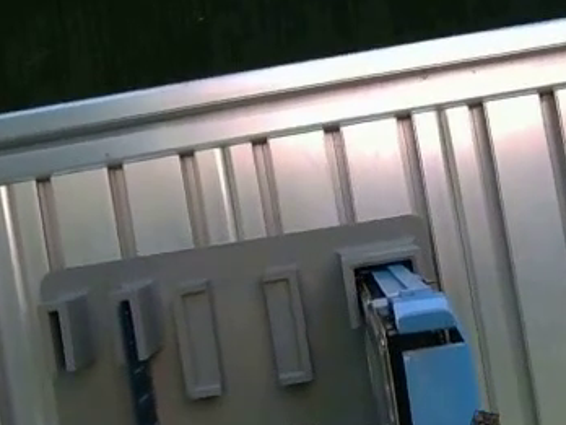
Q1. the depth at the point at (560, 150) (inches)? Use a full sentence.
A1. The point at (560, 150) lies at roughly 13.4 inches from the camera.

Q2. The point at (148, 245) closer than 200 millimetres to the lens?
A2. no

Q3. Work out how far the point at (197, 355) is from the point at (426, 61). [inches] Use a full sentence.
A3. distance from the point at (197, 355) to the point at (426, 61) is roughly 7.7 inches

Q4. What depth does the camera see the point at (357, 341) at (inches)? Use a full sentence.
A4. The estimated depth of the point at (357, 341) from the camera is 13.3 inches.

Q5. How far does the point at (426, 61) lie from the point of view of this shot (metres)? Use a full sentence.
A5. From where the picture was taken, the point at (426, 61) is about 0.341 metres away.

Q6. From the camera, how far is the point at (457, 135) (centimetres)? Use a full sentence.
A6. Relative to the camera, the point at (457, 135) sits at a depth of 34.2 centimetres.

